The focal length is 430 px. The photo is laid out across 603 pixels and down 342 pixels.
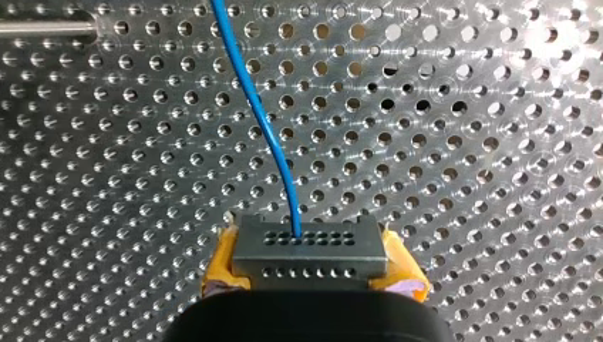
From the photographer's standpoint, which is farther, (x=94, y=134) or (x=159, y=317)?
(x=159, y=317)

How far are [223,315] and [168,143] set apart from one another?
220mm

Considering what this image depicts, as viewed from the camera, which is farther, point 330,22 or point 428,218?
point 428,218

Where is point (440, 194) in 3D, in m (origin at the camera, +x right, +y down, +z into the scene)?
(0.085, 0.007, 0.266)

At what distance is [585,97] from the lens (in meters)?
0.234

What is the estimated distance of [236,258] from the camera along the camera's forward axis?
11.5cm

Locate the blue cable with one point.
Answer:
(263, 121)

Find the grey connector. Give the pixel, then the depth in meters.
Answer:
(310,250), 0.115 meters

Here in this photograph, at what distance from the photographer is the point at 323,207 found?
280mm

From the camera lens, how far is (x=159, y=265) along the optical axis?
316 millimetres

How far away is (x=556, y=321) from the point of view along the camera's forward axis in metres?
0.287

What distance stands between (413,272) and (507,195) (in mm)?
173

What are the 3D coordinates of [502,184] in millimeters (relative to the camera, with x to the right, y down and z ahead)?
(120, 1, 258)

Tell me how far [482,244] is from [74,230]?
0.288 metres

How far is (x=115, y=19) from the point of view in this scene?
256 mm

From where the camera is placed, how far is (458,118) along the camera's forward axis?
9.76 inches

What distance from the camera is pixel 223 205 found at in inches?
11.45

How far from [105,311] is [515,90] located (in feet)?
1.084

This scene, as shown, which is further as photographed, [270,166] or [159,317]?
[159,317]
